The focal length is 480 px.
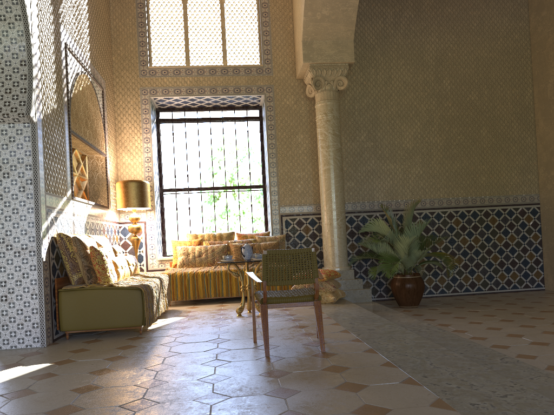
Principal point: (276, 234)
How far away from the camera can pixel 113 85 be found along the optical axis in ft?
38.1

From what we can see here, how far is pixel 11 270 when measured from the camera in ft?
21.5

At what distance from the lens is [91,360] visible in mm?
5698

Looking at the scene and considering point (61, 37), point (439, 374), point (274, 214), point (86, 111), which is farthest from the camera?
point (274, 214)

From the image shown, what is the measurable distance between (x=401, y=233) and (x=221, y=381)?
793 cm

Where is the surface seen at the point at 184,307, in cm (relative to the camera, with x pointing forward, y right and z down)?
(1012, -196, 154)

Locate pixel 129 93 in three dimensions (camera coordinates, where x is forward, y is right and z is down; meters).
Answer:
(11.67, -3.59, -3.43)

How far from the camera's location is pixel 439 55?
1247 centimetres

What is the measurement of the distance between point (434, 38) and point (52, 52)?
937 cm

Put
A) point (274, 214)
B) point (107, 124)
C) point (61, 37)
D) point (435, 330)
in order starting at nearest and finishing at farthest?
point (435, 330) < point (61, 37) < point (107, 124) < point (274, 214)

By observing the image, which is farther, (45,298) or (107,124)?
(107,124)

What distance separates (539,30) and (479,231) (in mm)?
5404

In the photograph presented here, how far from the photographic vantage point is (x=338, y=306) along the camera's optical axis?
9.06 m

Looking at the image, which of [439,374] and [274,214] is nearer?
[439,374]

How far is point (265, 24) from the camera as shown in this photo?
12.0 metres

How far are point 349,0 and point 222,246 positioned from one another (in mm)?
6155

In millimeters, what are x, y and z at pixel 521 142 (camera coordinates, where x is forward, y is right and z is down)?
(12647, 6463, -2413)

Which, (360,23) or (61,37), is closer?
(61,37)

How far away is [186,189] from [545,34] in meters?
10.00

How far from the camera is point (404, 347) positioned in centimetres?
552

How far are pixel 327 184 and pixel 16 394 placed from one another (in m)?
8.11

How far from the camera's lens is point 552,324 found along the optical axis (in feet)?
26.9

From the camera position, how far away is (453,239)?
12.4m
